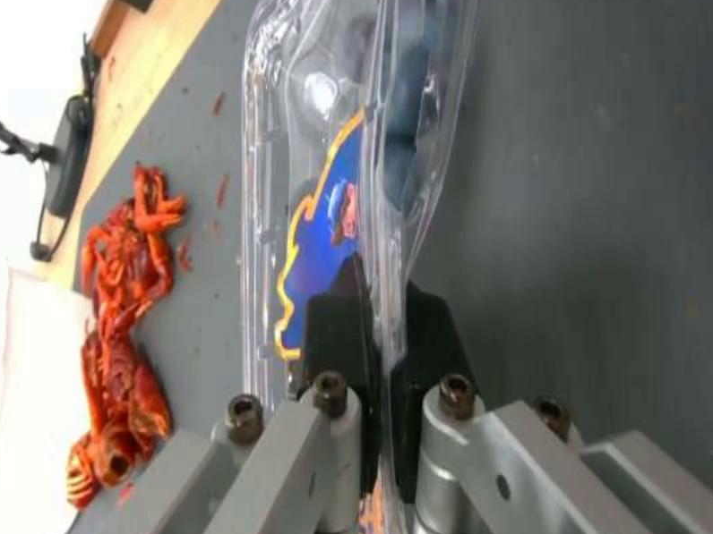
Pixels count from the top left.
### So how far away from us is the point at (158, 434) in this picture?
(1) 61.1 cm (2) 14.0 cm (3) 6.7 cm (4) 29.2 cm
(4) 29.2 cm

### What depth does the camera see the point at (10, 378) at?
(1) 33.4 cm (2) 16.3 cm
(1) 33.4 cm

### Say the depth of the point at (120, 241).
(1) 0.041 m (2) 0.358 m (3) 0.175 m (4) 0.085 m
(2) 0.358 m

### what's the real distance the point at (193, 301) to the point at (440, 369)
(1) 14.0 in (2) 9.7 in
(2) 9.7 in

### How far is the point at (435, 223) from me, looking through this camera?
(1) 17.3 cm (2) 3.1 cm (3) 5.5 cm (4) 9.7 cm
(1) 17.3 cm

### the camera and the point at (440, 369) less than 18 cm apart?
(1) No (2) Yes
(2) Yes

